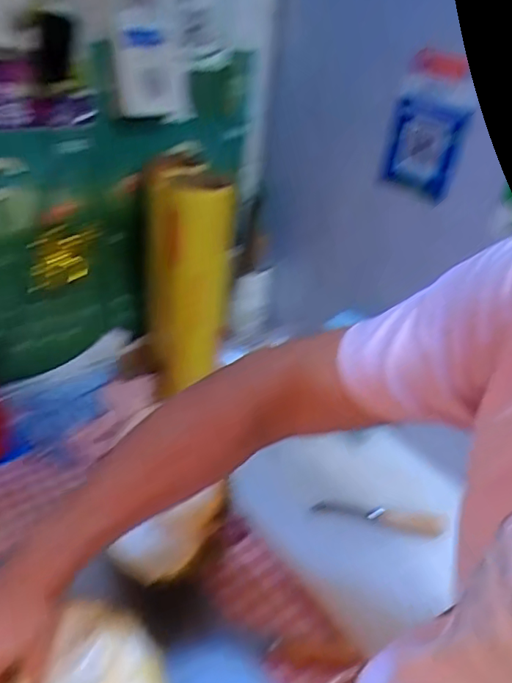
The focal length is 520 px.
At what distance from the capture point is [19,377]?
89.5 centimetres

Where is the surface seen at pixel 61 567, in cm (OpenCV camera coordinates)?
(-15.7, 18.2, 41.7)

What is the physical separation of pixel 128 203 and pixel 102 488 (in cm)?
59.8

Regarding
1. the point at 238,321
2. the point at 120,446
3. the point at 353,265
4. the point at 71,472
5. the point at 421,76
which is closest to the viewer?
the point at 120,446

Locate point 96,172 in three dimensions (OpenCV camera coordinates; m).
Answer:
(-0.249, -0.263, 0.809)

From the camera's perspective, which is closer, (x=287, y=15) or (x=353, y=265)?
(x=287, y=15)

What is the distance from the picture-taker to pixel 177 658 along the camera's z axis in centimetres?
56.1

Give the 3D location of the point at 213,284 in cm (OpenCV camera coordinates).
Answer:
(-6.8, -9.1, 83.0)

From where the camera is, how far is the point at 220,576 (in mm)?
662

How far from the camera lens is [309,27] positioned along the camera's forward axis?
2.885ft

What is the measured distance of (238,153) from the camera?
37.09 inches

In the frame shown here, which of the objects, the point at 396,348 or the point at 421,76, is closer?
the point at 396,348

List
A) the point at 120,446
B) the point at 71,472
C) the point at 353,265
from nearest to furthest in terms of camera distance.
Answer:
the point at 120,446 < the point at 71,472 < the point at 353,265

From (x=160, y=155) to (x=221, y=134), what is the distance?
0.388 feet

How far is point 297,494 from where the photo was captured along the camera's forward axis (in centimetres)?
74.7

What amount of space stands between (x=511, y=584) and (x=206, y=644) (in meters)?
0.434

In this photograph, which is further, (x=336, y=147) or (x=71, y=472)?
(x=336, y=147)

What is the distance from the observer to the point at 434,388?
1.155 ft

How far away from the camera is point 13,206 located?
768mm

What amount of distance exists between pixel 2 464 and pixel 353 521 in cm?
52.9

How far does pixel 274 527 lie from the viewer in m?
0.724

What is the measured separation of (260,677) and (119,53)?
2.503 ft

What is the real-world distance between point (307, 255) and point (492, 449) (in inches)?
32.53
